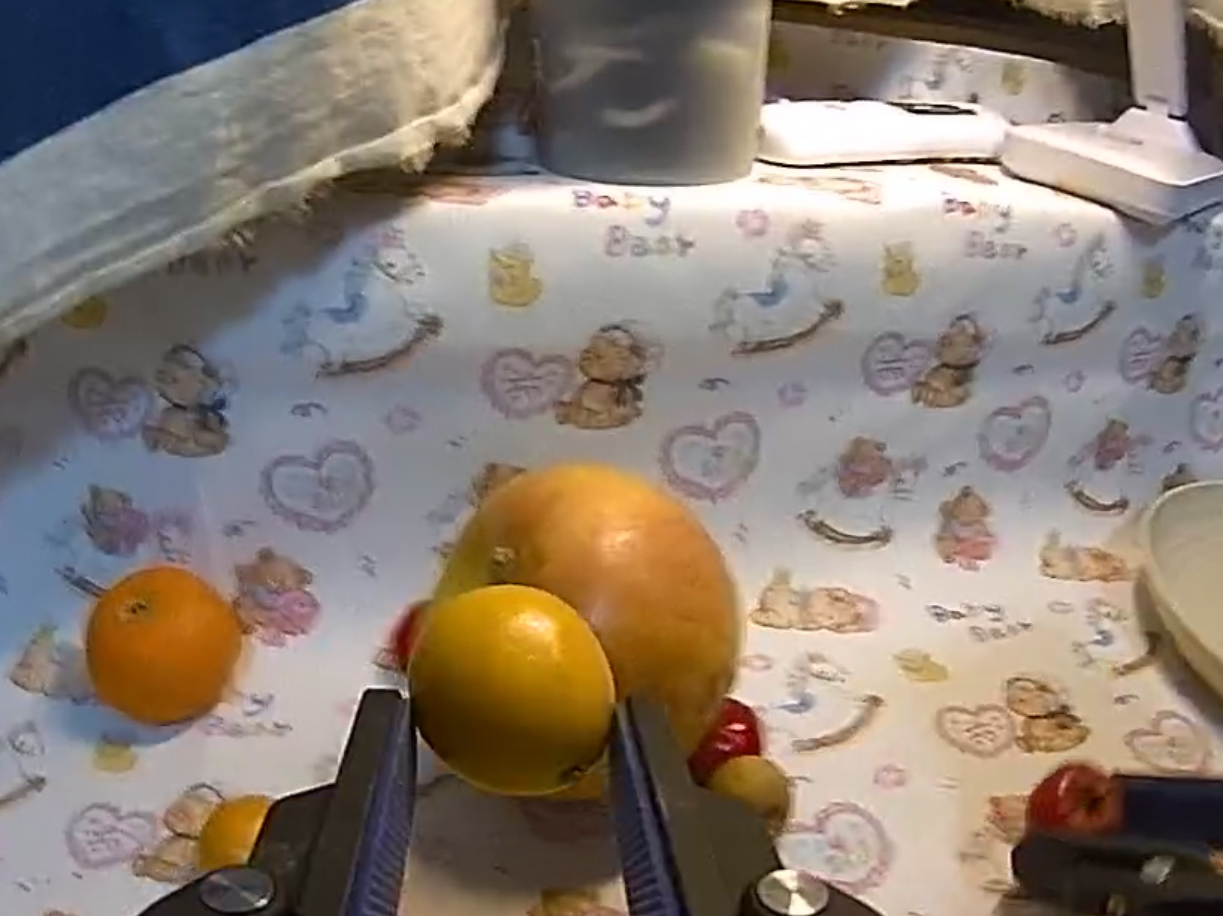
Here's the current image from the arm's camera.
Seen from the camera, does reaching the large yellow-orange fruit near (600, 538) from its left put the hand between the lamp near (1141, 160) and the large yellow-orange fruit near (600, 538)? No.
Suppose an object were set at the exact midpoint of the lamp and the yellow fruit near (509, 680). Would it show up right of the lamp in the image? No.
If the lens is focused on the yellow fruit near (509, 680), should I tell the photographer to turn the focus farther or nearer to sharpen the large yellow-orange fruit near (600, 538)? Farther.
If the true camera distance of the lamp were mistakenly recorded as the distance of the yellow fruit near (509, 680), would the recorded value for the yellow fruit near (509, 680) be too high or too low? Too high.
